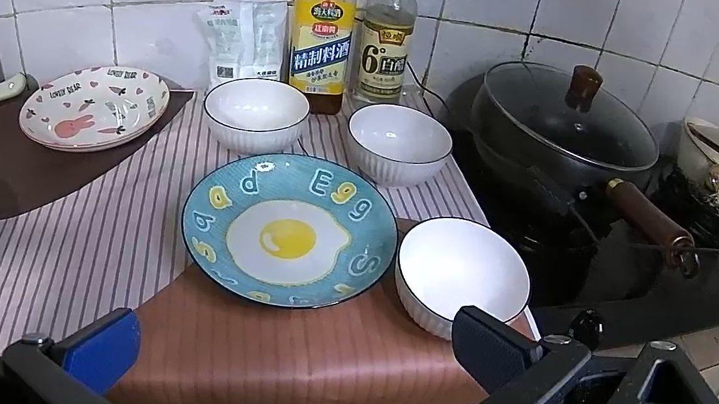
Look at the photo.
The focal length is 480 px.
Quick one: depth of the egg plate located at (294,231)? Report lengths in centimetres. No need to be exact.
47

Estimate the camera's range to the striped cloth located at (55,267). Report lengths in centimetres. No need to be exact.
41

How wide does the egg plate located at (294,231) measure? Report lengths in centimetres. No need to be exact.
20

